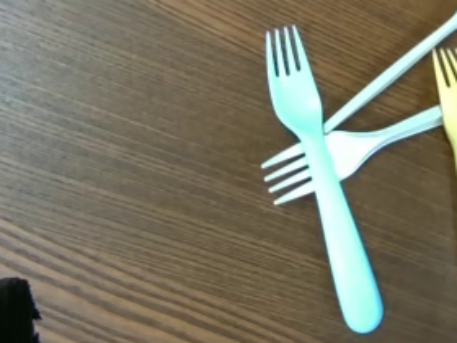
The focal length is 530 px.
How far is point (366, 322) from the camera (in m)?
0.262
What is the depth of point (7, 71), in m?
0.248
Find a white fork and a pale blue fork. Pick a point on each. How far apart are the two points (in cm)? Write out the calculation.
White fork: pixel (351, 146), depth: about 27.3 cm
Pale blue fork: pixel (291, 80), depth: about 27.2 cm
Offset across the image: about 4.6 cm
Depth offset = 27.3 - 27.2 = 0.1 cm
Straight-line distance = sqrt(offset across the image^2 + depth offset^2) = sqrt(4.6^2 + 0.1^2) = 4.6 cm
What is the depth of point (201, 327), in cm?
25.3
